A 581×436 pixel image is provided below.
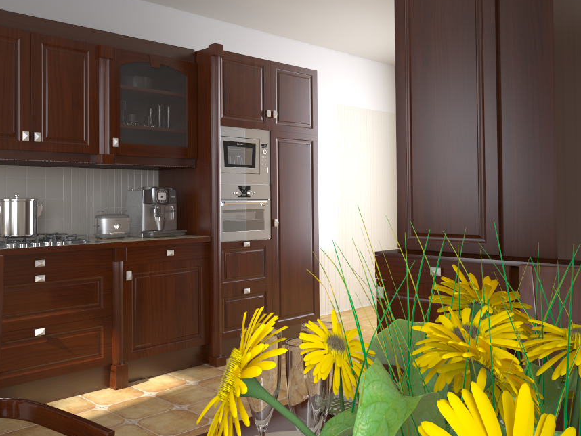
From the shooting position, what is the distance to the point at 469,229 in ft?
8.65

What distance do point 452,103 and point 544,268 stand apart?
1891mm

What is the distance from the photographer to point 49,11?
11.8 ft

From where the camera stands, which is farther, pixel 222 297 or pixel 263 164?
pixel 263 164

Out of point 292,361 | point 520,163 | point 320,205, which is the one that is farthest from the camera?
point 320,205

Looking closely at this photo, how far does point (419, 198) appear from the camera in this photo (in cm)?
280

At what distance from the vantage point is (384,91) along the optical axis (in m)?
6.17

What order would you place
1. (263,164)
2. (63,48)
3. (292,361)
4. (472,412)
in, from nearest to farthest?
(472,412) → (292,361) → (63,48) → (263,164)

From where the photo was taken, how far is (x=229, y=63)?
154 inches

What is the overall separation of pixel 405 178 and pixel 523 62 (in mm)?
723

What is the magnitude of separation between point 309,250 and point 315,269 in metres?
0.16

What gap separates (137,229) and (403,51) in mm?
1964

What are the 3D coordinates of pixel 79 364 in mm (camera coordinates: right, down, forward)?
(-1125, 781, 3198)

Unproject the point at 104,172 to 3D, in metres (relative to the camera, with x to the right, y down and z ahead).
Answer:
(-1.23, -0.30, 3.90)

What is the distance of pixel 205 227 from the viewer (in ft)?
12.6

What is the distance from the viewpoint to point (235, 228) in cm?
398

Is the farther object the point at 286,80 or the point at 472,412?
the point at 286,80

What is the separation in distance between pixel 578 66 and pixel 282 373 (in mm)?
2291

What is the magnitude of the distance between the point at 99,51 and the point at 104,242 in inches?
43.2

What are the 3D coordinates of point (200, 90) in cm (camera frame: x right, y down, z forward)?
(-59, -83, 385)

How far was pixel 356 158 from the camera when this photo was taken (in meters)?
5.83

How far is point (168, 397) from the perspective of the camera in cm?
320

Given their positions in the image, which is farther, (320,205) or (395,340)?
(320,205)
